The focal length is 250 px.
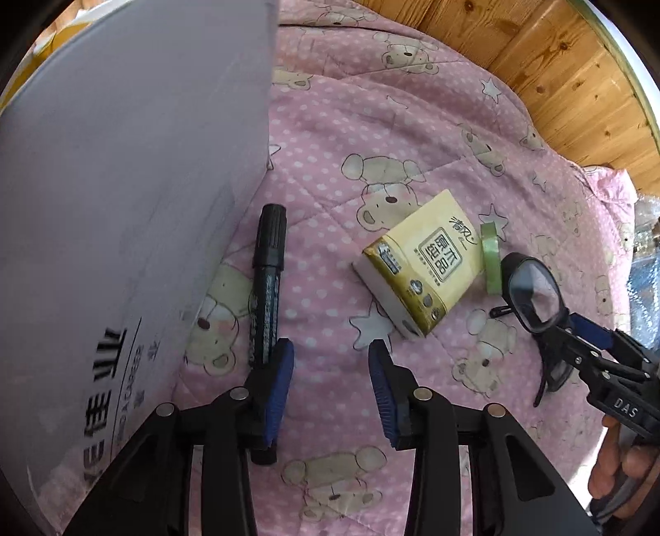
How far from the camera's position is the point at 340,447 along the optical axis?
11.8cm

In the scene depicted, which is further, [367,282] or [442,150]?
[442,150]

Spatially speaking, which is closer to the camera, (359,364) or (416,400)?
(416,400)

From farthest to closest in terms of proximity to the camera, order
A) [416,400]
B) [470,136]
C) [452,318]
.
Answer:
[470,136], [452,318], [416,400]

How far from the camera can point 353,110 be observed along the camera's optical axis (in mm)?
151

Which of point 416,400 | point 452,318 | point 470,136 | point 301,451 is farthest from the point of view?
point 470,136

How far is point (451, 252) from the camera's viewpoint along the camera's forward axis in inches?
4.92

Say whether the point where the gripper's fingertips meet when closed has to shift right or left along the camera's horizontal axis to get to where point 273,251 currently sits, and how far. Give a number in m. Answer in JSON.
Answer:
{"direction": "left", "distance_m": 0.027}

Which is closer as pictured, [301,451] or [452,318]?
[301,451]

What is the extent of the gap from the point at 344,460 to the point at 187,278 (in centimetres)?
12.4

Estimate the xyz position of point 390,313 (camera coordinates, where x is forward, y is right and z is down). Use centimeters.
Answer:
(13.1, 3.2, 1.8)

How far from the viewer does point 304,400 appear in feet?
0.394

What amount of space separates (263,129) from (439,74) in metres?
0.188

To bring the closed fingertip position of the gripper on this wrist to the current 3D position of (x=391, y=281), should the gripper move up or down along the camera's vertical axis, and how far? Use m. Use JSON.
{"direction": "up", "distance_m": 0.034}

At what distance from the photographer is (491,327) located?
0.495 feet

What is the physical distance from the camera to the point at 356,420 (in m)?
0.123

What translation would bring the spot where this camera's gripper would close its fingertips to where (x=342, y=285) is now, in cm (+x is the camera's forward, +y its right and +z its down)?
(0.5, 0.7, -3.1)

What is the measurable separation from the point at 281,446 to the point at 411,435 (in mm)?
82

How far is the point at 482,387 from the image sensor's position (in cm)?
14.1

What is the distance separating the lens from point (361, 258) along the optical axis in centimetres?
12.4

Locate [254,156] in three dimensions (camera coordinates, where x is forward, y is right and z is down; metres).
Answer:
(0.104, -0.035, -0.057)

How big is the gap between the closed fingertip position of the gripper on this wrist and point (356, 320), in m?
0.020

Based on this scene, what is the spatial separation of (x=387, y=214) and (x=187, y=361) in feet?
0.465

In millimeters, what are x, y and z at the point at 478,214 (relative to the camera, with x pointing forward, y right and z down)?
(165, 112, -49)

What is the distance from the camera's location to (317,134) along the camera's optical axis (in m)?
0.148

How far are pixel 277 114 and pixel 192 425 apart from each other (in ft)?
0.591
